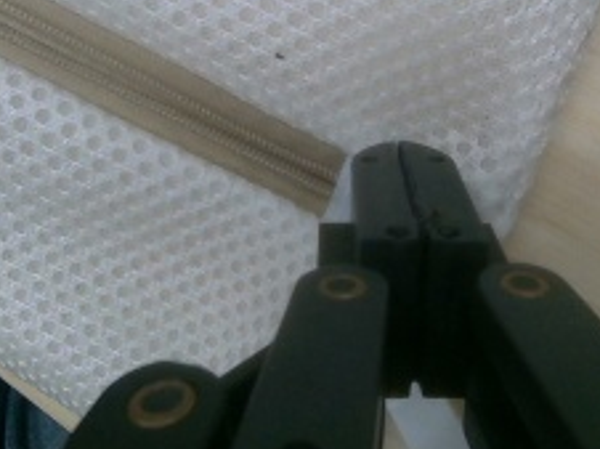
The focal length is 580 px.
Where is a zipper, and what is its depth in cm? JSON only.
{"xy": [46, 57], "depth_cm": 13.5}
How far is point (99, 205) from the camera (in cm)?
13.6
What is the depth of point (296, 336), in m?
0.059
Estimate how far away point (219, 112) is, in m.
0.129
